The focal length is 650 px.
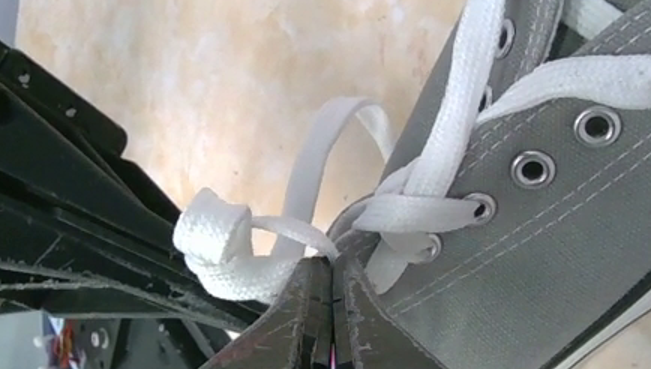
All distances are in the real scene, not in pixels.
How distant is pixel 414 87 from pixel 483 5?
93mm

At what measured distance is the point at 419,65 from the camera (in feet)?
0.761

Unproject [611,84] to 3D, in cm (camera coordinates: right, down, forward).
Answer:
(5.4, -1.9, 12.1)

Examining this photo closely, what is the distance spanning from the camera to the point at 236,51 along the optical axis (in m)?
0.324

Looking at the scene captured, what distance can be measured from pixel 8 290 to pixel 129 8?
0.283 m

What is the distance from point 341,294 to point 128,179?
10.6 cm

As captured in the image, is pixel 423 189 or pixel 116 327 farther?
pixel 116 327

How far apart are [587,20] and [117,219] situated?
113 millimetres

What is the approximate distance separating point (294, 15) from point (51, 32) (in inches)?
13.21

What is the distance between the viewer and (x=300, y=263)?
0.452ft

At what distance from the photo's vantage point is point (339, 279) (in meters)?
0.126

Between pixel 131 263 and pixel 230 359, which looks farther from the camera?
pixel 131 263

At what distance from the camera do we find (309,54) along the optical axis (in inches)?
11.00

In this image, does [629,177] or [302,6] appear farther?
[302,6]

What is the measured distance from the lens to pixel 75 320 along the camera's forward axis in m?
0.486

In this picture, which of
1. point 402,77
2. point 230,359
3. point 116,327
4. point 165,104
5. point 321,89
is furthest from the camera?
point 116,327

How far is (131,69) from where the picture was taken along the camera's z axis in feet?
1.382

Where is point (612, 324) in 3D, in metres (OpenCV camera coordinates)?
(0.071, 0.035, 0.157)

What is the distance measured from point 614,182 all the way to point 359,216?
58mm

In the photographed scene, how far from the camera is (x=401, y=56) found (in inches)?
9.40

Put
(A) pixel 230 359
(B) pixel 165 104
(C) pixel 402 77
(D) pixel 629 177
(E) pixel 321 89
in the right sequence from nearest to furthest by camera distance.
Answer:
(A) pixel 230 359 < (D) pixel 629 177 < (C) pixel 402 77 < (E) pixel 321 89 < (B) pixel 165 104

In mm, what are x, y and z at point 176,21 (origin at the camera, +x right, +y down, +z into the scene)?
(-85, -93, 374)

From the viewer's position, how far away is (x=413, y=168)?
153 mm
